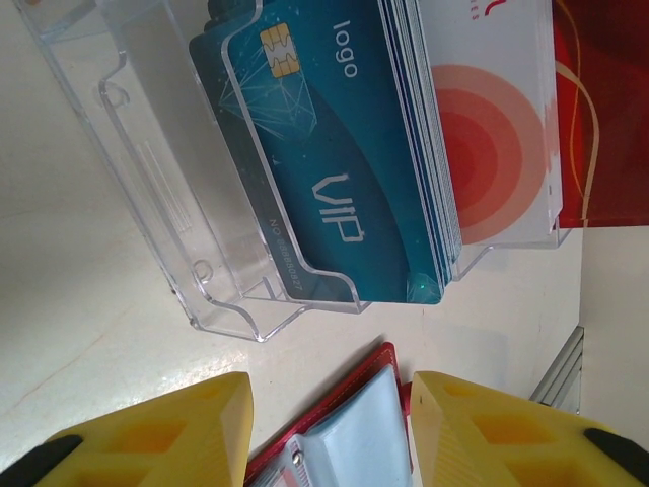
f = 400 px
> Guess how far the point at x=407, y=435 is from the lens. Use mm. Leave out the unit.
243
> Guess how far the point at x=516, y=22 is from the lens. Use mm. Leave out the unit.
92
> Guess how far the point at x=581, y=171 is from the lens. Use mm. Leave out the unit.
113
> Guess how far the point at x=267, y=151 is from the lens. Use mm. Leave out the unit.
115
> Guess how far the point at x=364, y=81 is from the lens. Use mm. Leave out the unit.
94
